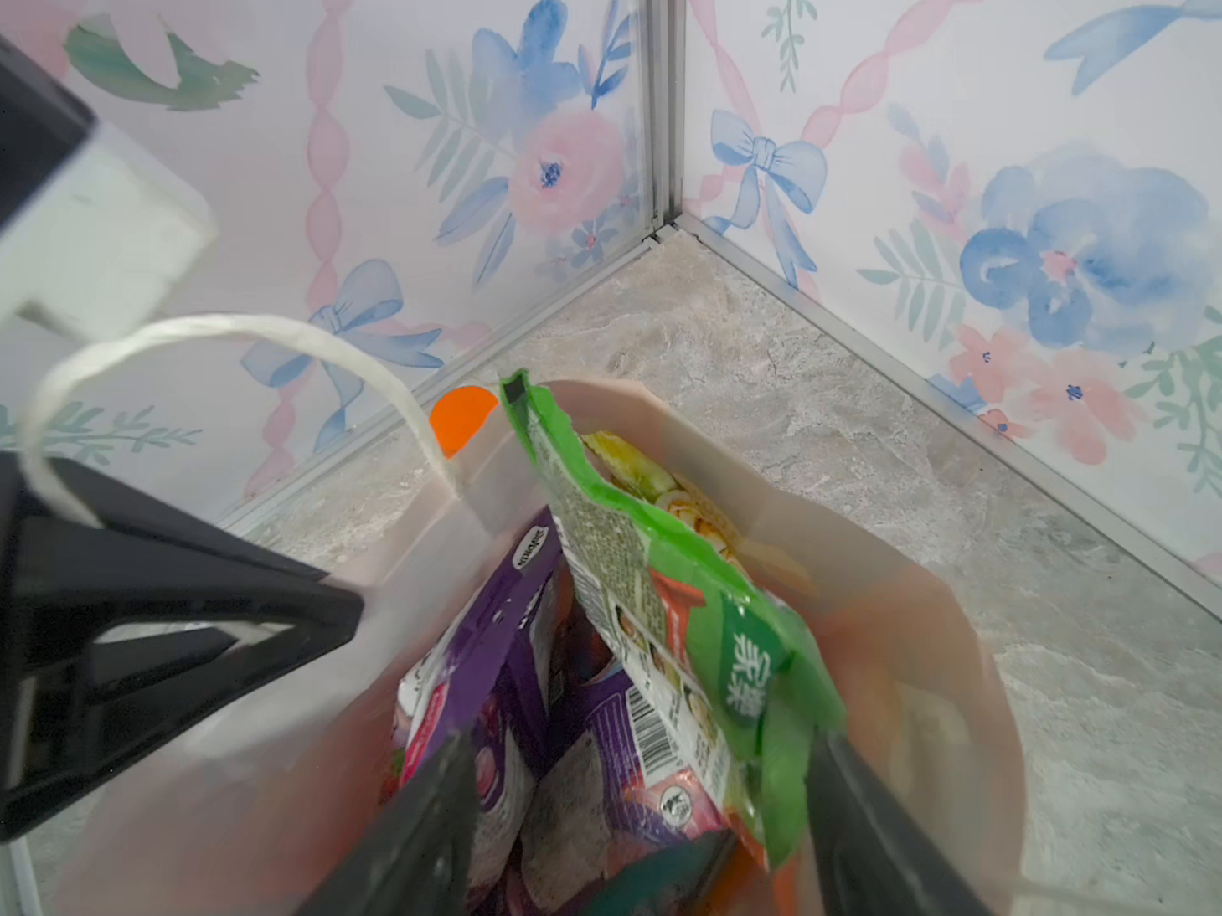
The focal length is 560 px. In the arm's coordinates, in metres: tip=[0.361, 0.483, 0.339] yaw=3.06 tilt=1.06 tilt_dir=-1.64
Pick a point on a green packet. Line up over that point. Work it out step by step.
Green packet: at (716, 649)
Spot straight below the gripper: (648, 808)
Gap right in the image ≈ 0.018 m
Gap up in the image ≈ 0.026 m
Image right, in the arm's axes = (cos(yaw), sin(yaw)) = (cos(3.06), sin(3.06)) = (-0.997, 0.082)
Image up, in the arm's axes = (-sin(yaw), cos(yaw)) = (-0.082, -0.997)
Move = gap right × image right + gap up × image up = 0.018 × (-0.997, 0.082) + 0.026 × (-0.082, -0.997) = (-0.020, -0.024) m
Target = tip + move = (0.361, 0.483) + (-0.020, -0.024) = (0.341, 0.459) m
Distance to move = √((-0.020)² + (-0.024)²) = 0.031 m
Lined up already (within 0.02 m)? 0.031 ≥ 0.02, so no
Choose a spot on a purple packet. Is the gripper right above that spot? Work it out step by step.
Purple packet: at (476, 687)
Spot straight below the gripper: (648, 808)
Gap right in the image ≈ -0.058 m
Gap up in the image ≈ 0.032 m
Image right, in the arm's axes = (cos(yaw), sin(yaw)) = (cos(3.06), sin(3.06)) = (-0.997, 0.082)
Image up, in the arm's axes = (-sin(yaw), cos(yaw)) = (-0.082, -0.997)
Move = gap right × image right + gap up × image up = -0.058 × (-0.997, 0.082) + 0.032 × (-0.082, -0.997) = (0.055, -0.037) m
Target = tip + move = (0.361, 0.483) + (0.055, -0.037) = (0.416, 0.446) m
Distance to move = √(0.055² + (-0.037)²) = 0.066 m
Lined up (within 0.02 m)? 0.066 ≥ 0.02, so no
